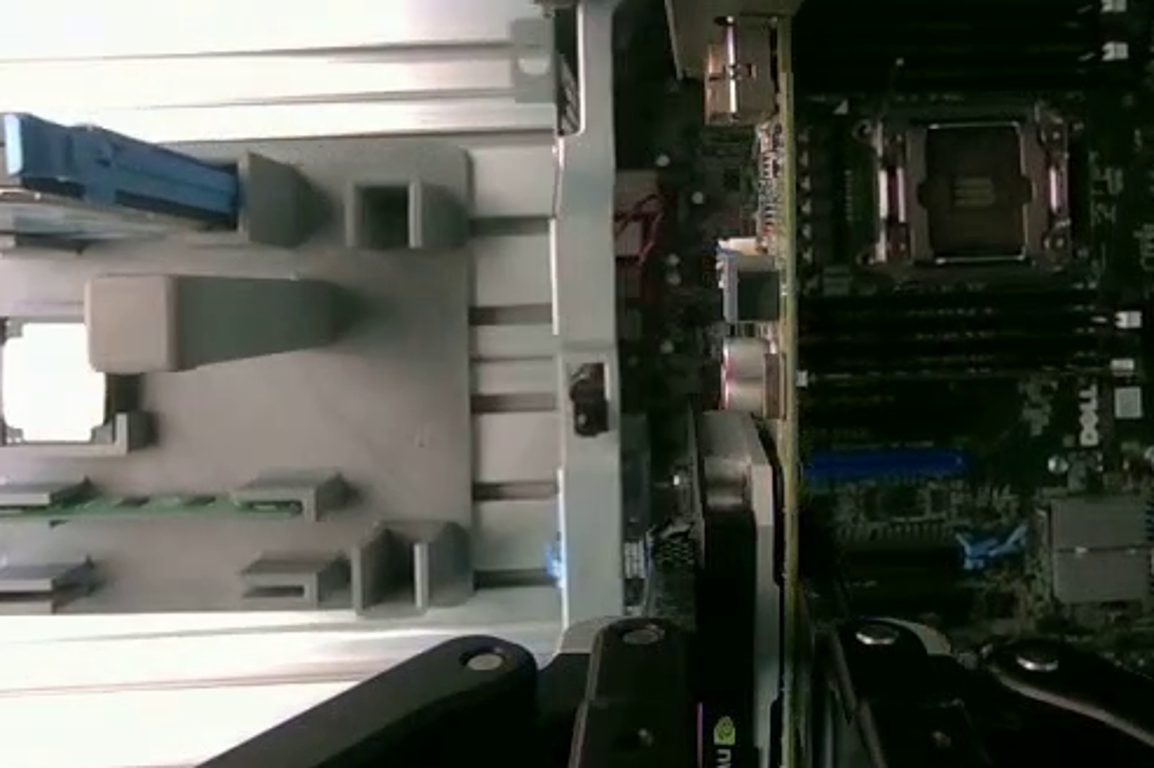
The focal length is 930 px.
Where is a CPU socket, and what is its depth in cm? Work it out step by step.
Position in the image: (970, 183)
Edges: (879, 190), (1066, 185)
Span in the image = √((1066 − 879)² + (190 − 185)²) = 187 px
Physical span ≈ 8.3 cm
Depth = focal length × physical span / span in the image = 930 × 8.3 / 187 = 41.3 cm
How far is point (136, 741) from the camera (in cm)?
41.4
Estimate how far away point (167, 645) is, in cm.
41.4
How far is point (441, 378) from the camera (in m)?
0.413
